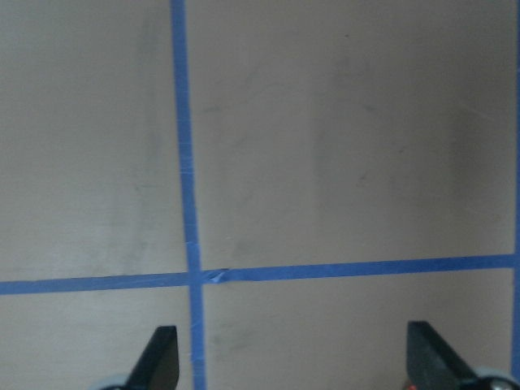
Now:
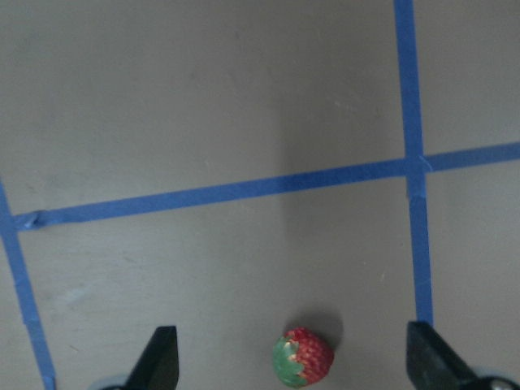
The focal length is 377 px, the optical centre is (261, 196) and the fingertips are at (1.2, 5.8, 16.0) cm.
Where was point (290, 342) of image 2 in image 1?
out of view
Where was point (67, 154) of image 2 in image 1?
[255, 227]
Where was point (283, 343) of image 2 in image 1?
out of view
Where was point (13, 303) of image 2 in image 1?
[186, 343]
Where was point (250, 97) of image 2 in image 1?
[404, 197]
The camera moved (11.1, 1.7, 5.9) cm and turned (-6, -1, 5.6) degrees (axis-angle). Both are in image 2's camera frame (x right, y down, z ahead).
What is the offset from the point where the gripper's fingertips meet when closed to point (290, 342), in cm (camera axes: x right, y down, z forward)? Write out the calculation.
In image 1: out of view, so can't triangulate
Estimated depth ≈ 21.5 cm
Right of the camera = (x - centre x) · depth / focal length = (290 - 261) · 21.5 / 377 = 1.7 cm
Down from the camera = (y - centre y) · depth / focal length = (342 - 196) · 21.5 / 377 = 8.3 cm
From the fingertips = (right, down, depth) - fingertips = (1.7, 8.3, 21.5) - (1.2, 5.8, 16.0) = (0.5, 2.5, 5.5) cm
Between the fingers? no
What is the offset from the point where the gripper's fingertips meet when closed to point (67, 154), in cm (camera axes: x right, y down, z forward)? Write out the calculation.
In image 1: (255, 227)
Lens distortion: small
Without the rotation = (255, 227) rotated by (6, 1, -5.6) degrees = (263, 188)
Shift in x = 263 - 67 = 196 px
Pixels from centre = 263 - 261 = 2 px
Depth = (focal length · move right - pixels from centre · move ahead) / shift = (377 · 11.1 - 2 · 5.9) / 196 = (4184.7 - 11.8) / 196 = 4172.9 / 196 = 21.3 cm
Right of the camera = (x - centre x) · depth / focal length = (67 - 261) · 21.3 / 377 = -11.0 cm
Down from the camera = (y - centre y) · depth / focal length = (154 - 196) · 21.3 / 377 = -2.4 cm
From the fingertips = (right, down, depth) - fingertips = (-11.0, -2.4, 21.3) - (1.2, 5.8, 16.0) = (-12.2, -8.2, 5.3) cm
Between the fingers? no
